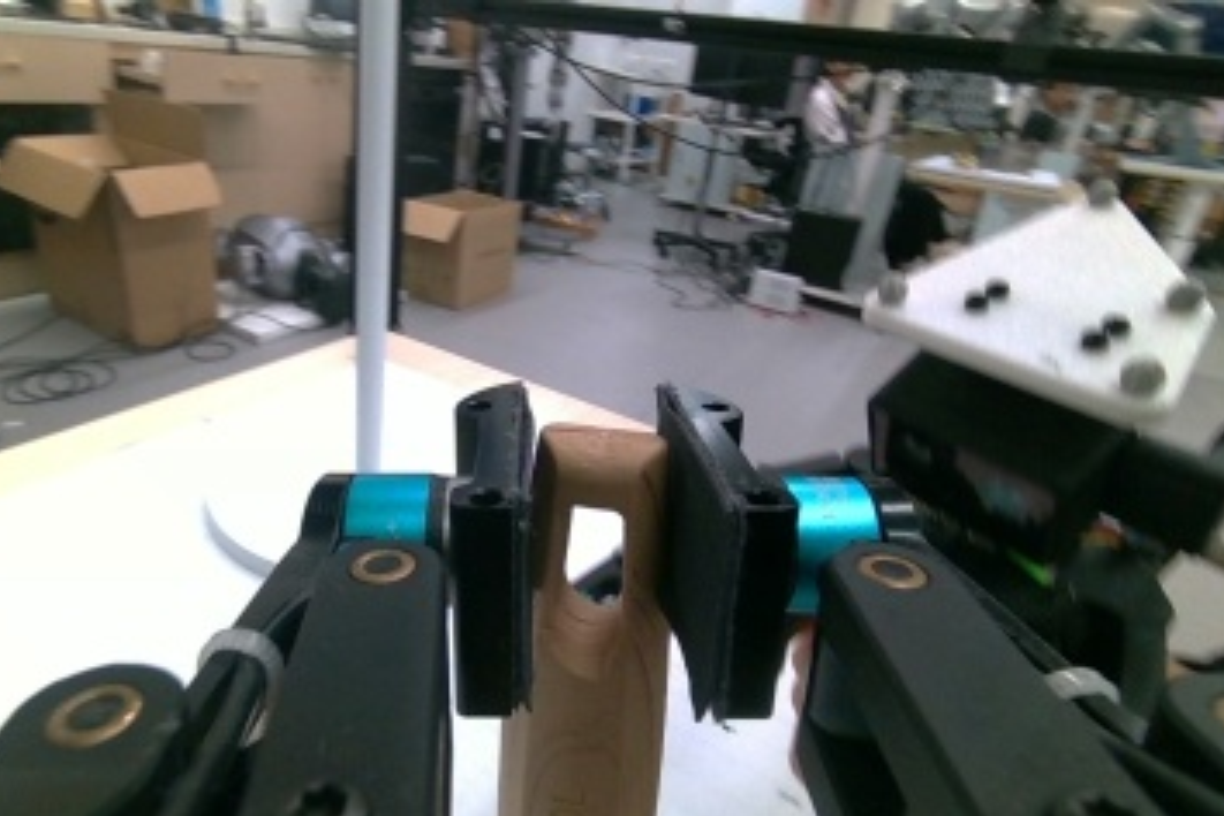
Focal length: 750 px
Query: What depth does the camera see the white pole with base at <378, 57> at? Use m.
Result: 0.40 meters.
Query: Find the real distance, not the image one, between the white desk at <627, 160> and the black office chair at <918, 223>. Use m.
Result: 1.75 meters.
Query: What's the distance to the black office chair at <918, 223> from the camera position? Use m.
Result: 3.56 meters.
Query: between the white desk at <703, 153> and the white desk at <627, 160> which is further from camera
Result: The white desk at <627, 160>.
